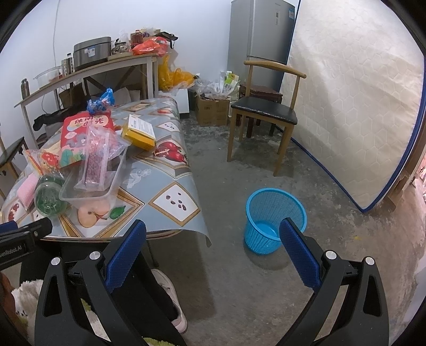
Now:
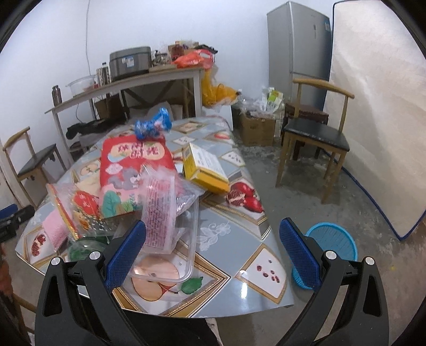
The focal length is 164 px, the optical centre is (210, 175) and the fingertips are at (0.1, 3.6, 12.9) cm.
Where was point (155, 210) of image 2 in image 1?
[94, 155]
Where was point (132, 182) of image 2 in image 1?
[82, 142]
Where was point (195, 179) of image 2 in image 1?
[126, 136]
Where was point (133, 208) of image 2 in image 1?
[81, 158]
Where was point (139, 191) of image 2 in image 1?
[86, 146]
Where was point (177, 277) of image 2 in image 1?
[108, 208]
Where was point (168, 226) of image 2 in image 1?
[102, 166]
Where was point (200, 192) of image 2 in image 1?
[128, 144]
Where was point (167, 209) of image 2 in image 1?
[102, 154]
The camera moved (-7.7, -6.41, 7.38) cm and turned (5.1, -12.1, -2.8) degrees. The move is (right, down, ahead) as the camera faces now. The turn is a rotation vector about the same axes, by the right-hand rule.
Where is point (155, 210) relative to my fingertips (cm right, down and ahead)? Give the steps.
In image 1: (94, 155)
Lens distortion: too large to triangulate
Depth ≈ 19.0 cm
Right of the camera ≈ -6.7 cm
Down from the camera ≈ 4.2 cm
From the fingertips = (right, down, depth) − fingertips = (-6.7, 4.2, 19.0) − (0.1, 3.6, 12.9) = (-6.8, 0.6, 6.1) cm
If I closed now, would that point be between the fingertips? no
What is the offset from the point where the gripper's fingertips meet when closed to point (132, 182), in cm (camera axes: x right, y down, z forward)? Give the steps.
In image 1: (82, 142)
Lens distortion: too large to triangulate
Depth ≈ 23.1 cm
Right of the camera ≈ -11.9 cm
Down from the camera ≈ 1.1 cm
From the fingertips = (right, down, depth) − fingertips = (-11.9, 1.1, 23.1) − (0.1, 3.6, 12.9) = (-12.0, -2.5, 10.2) cm
If I closed now, would that point be between the fingertips? no
